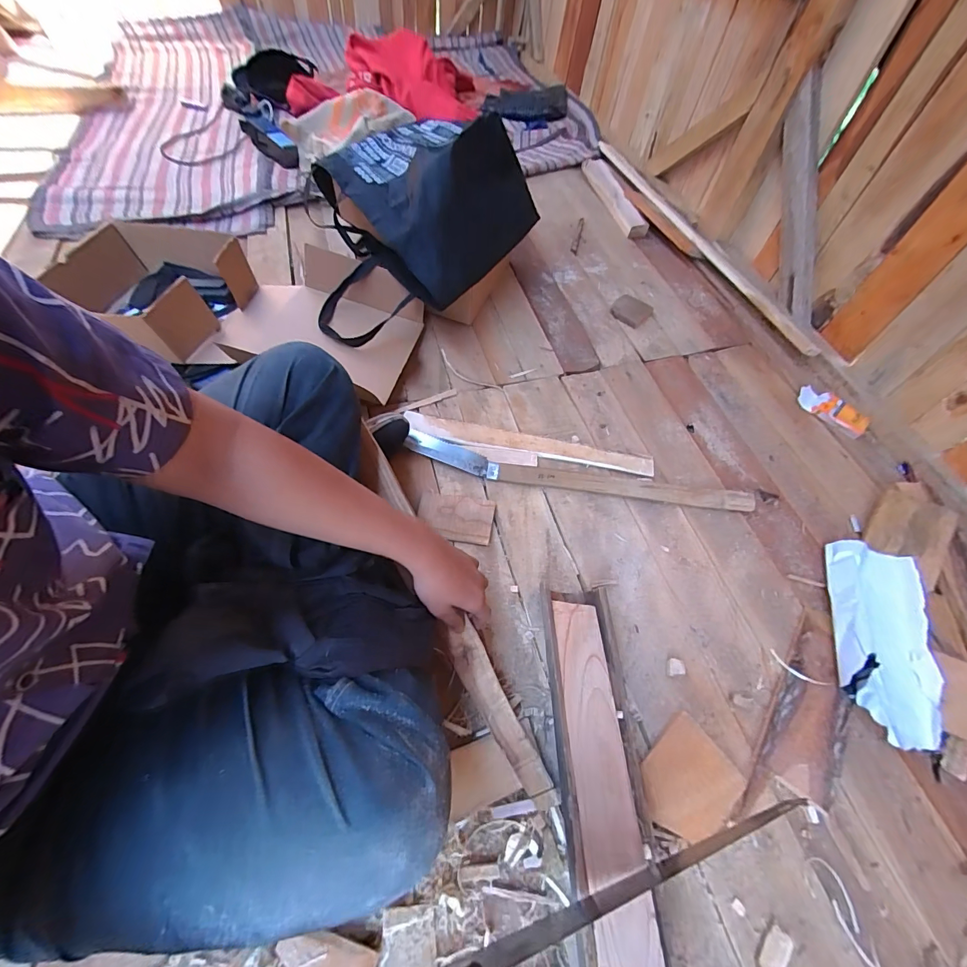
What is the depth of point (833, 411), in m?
0.772
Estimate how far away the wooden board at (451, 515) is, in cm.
63.4
